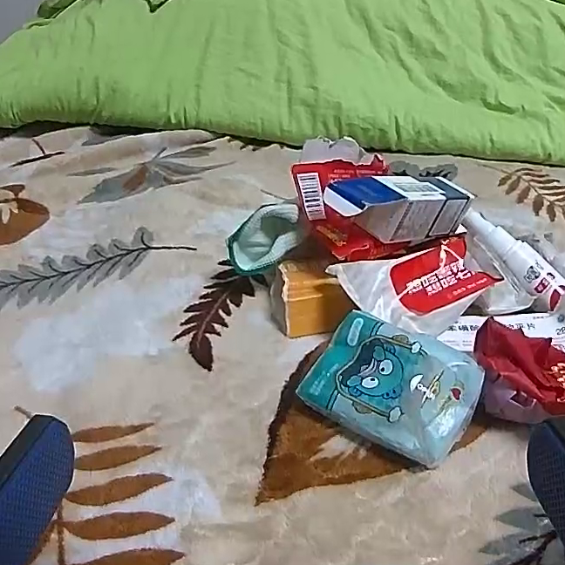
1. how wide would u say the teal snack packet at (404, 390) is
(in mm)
That'd be about 53 millimetres.
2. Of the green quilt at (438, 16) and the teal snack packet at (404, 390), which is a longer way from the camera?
The green quilt, it's more distant.
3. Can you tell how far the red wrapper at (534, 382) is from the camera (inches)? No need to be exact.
That's 9 inches.
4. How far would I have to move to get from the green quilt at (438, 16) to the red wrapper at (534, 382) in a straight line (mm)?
approx 613 millimetres
